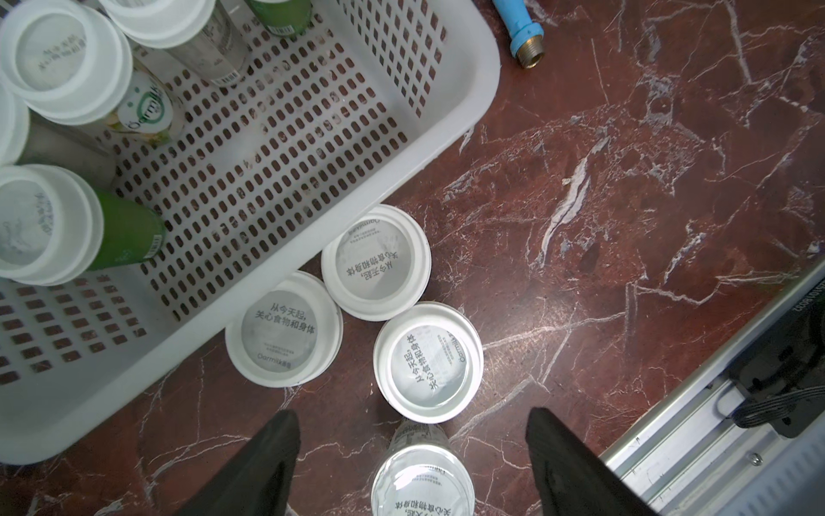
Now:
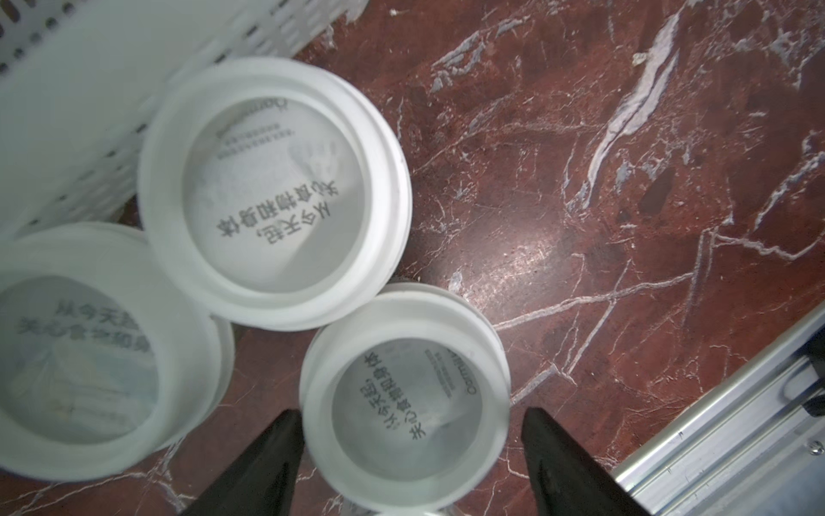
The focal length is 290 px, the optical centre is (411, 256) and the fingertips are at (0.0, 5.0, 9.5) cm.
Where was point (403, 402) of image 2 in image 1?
[426, 366]
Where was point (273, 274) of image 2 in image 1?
[368, 293]
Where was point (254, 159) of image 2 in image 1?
[363, 243]
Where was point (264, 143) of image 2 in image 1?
[368, 236]
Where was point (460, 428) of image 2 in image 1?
[456, 383]
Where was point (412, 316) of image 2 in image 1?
[431, 314]
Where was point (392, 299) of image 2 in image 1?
[420, 307]
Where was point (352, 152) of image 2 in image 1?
[405, 239]
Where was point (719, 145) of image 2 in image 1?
[627, 229]
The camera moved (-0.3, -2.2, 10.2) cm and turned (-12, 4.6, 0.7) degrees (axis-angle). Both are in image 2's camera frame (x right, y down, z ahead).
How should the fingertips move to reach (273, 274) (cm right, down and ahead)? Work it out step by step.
Match in image 1: (368, 293)
Lens distortion: small
Without the rotation = (368, 293) rotated by (12, -4.6, -0.7) degrees = (344, 233)
Parallax in x = 344 - 273 = 71 px
Pixels from centre = 344 - 411 = -67 px
Depth = (focal length * move right - pixels from centre * move ahead) / parallax = (290 * (-0.3) - (-67) * 10.2) / 71 = (-87 - (-683.4)) / 71 = 596.4 / 71 = 8.4 cm
Right of the camera = (x - centre x) * depth / focal length = (273 - 411) * 8.4 / 290 = -4.0 cm
Down from the camera = (y - centre y) * depth / focal length = (274 - 256) * 8.4 / 290 = 0.5 cm
Offset = (right, down, depth) - fingertips = (-4.0, 0.5, 8.4) - (0.0, 5.0, 9.5) = (-4.0, -4.5, -1.1) cm
Between the fingers? no
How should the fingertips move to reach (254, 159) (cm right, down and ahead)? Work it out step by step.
Match in image 1: (363, 243)
Lens distortion: small
Without the rotation = (363, 243) rotated by (12, -4.6, -0.7) degrees = (336, 181)
Parallax in x = 336 - 254 = 82 px
Pixels from centre = 336 - 411 = -75 px
Depth = (focal length * move right - pixels from centre * move ahead) / parallax = (290 * (-0.3) - (-75) * 10.2) / 82 = (-87 - (-765)) / 82 = 678 / 82 = 8.3 cm
Right of the camera ~ -4.5 cm
Down from the camera ~ -2.6 cm
Offset = (right, down, depth) - fingertips = (-4.5, -2.6, 8.3) - (0.0, 5.0, 9.5) = (-4.5, -7.6, -1.2) cm
Between the fingers? no
